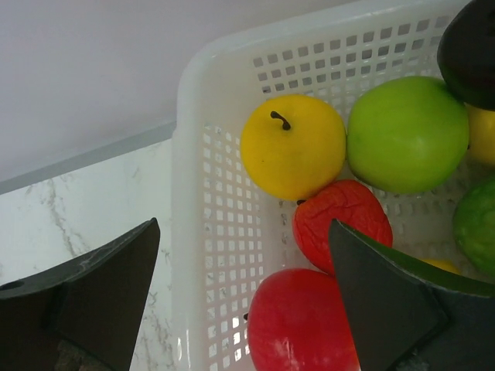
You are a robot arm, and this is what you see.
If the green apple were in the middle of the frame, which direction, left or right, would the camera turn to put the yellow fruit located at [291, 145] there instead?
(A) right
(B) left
(B)
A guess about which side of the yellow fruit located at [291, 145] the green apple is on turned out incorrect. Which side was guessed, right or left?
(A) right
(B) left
(B)
